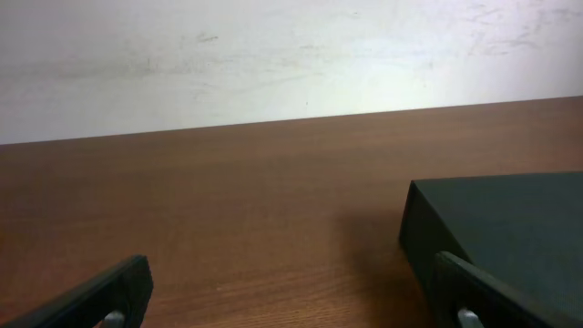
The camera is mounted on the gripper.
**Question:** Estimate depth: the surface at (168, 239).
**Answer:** Approximately 34 centimetres.

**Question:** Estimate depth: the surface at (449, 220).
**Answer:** Approximately 24 centimetres.

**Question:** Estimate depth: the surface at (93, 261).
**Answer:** Approximately 31 centimetres.

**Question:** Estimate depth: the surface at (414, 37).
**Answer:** Approximately 58 centimetres.

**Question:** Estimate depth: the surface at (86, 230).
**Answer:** Approximately 35 centimetres.

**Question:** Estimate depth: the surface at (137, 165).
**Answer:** Approximately 48 centimetres.

